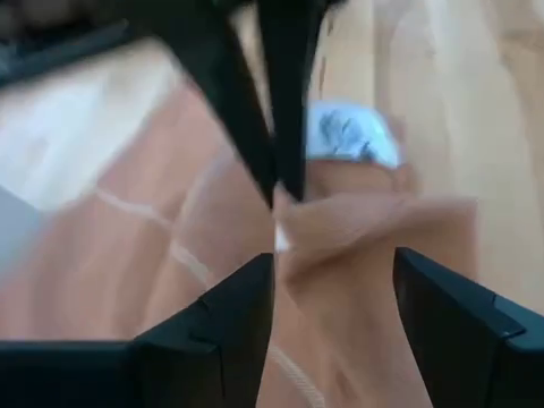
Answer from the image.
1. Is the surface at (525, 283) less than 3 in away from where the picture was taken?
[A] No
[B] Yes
A
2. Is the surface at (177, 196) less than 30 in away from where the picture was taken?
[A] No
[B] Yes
B
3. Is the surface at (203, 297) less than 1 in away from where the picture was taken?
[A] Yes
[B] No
B
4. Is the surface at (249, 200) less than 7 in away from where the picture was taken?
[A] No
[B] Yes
A
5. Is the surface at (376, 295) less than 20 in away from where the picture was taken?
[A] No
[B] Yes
B
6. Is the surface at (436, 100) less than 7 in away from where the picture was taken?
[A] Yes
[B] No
B
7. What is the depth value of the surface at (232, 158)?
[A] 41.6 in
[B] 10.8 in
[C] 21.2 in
B
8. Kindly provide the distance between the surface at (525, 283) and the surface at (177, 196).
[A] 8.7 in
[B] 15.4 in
A
